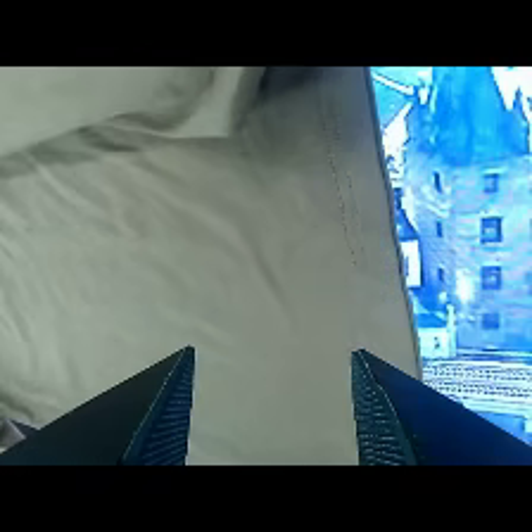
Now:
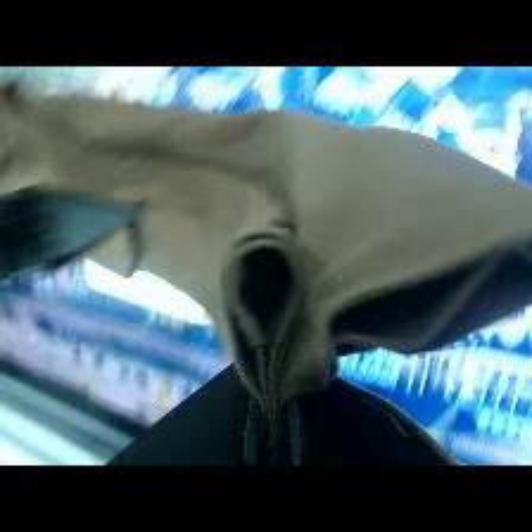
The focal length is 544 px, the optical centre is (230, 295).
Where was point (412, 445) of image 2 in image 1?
on the gripper
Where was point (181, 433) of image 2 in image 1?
on the gripper
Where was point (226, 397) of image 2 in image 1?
on the gripper
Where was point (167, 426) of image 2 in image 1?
on the gripper
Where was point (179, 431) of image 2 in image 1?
on the gripper
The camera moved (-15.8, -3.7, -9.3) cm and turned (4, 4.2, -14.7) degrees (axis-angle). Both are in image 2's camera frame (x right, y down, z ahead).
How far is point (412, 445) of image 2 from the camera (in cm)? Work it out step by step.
Match in image 1: it moves with the camera, so can't triangulate
Depth by eye ≈ 11.2 cm
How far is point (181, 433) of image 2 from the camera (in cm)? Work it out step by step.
Match in image 1: it moves with the camera, so can't triangulate
Depth by eye ≈ 11.5 cm
